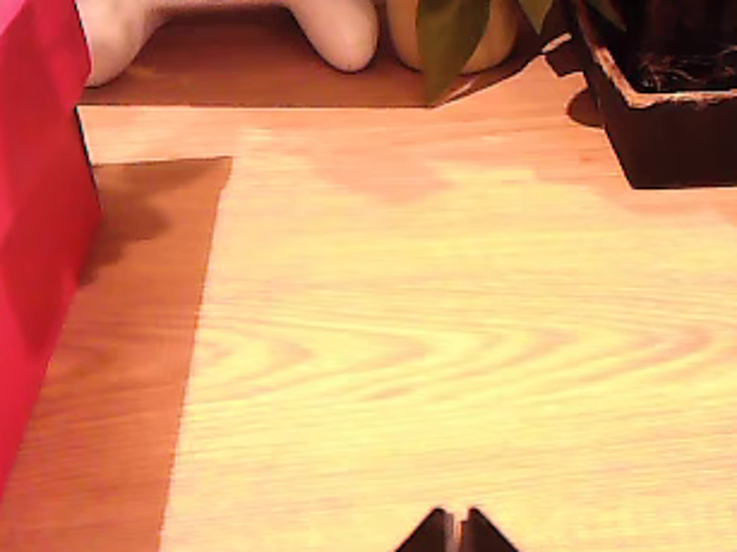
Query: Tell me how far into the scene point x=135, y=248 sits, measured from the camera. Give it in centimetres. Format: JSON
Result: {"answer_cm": 43.3}
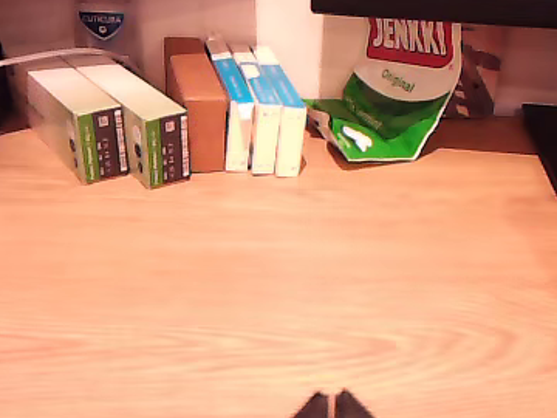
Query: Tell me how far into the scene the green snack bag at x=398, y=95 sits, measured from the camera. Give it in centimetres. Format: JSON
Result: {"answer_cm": 56.8}
